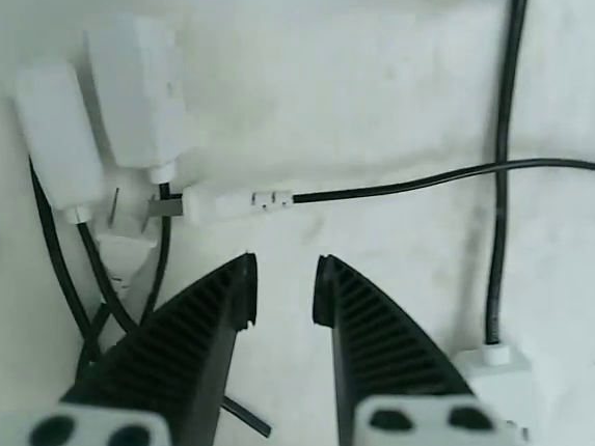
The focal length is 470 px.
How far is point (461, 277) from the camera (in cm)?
19.1
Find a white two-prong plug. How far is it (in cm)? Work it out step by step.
Pixel: (127, 239)
Edge pixels: (95, 229), (145, 260)
Size in the image = √((145 - 95)² + (260 - 229)²) = 59 px
True size ≈ 2.4 cm
Depth = focal length × true size / size in the image = 470 × 2.4 / 59 = 19.1 cm
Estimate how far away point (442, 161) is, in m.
0.179
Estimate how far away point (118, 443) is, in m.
0.071
